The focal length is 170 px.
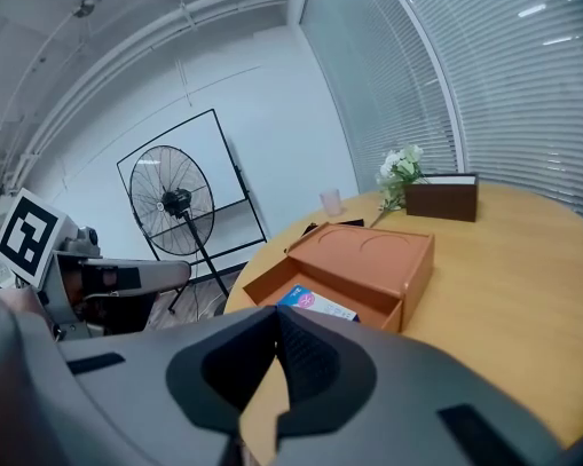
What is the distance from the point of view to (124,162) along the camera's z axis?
1.217 meters

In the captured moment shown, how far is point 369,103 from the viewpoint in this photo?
962 millimetres

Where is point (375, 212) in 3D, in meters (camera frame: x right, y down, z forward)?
(0.289, -0.068, 0.570)

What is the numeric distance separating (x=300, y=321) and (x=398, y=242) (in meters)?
0.252

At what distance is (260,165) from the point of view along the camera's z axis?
164.1 centimetres

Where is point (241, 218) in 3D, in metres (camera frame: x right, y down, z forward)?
(-0.517, -0.151, 1.721)

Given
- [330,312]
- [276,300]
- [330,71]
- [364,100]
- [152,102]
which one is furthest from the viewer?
[152,102]

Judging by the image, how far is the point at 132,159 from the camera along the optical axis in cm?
122.9

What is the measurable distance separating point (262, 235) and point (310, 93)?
1493mm

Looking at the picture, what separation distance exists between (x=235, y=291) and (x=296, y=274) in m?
0.160

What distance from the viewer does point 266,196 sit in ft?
5.737

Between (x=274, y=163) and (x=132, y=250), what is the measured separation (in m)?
2.196

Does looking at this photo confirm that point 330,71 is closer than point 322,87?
Yes

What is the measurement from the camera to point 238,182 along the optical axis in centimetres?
147.5

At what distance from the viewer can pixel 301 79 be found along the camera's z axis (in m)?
1.354

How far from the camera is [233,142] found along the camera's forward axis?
1.549 meters

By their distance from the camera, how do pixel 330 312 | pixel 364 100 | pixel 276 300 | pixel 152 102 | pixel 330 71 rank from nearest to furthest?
pixel 330 312 < pixel 276 300 < pixel 364 100 < pixel 330 71 < pixel 152 102

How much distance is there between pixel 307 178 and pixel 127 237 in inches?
94.97

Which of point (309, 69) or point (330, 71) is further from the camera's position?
point (309, 69)

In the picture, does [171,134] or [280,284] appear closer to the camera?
[280,284]

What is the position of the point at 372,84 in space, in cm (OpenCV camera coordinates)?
(53.8, -92.5, 83.1)

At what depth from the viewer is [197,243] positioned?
114.3cm

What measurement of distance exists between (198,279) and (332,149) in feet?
7.083
